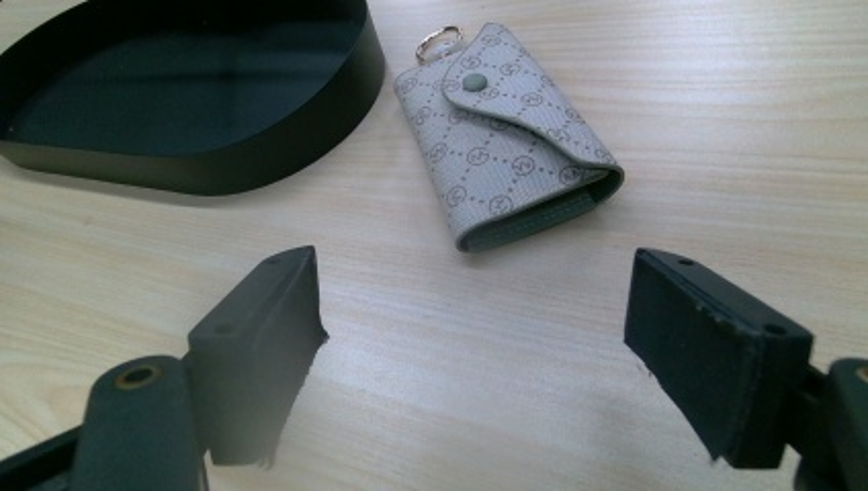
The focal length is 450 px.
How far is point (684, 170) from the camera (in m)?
0.173
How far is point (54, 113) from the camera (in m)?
0.314
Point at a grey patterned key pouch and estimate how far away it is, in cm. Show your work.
Pixel: (523, 168)
Opposite edges: (426, 163), (570, 105)
Apparent size = √((570 - 426)² + (163 - 105)²) = 155 px
Actual size ≈ 6.1 cm
Distance = focal length · actual size / apparent size = 450 · 6.1 / 155 = 17.7 cm
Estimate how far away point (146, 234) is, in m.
0.221
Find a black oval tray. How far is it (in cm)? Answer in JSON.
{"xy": [185, 97], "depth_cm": 28.2}
